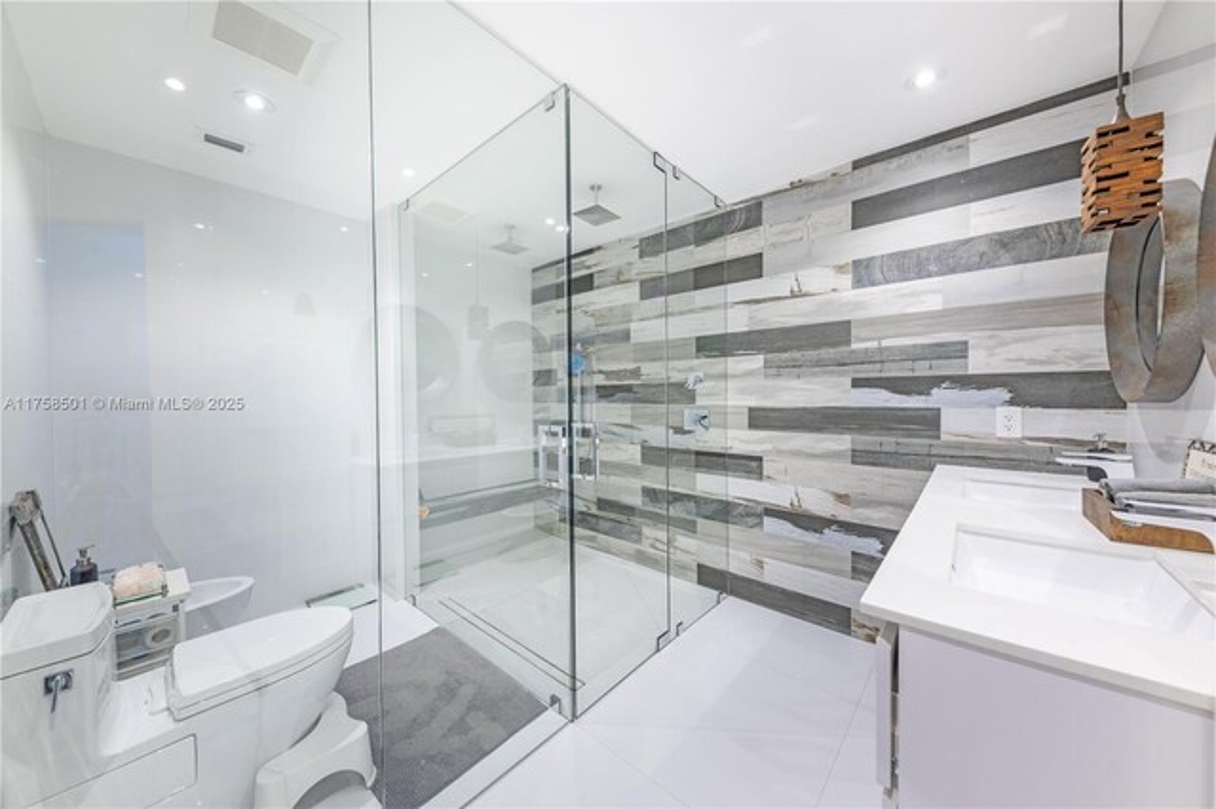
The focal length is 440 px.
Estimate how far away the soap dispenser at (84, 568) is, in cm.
120.7
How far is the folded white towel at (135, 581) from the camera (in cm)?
135.5
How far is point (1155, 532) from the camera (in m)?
0.95
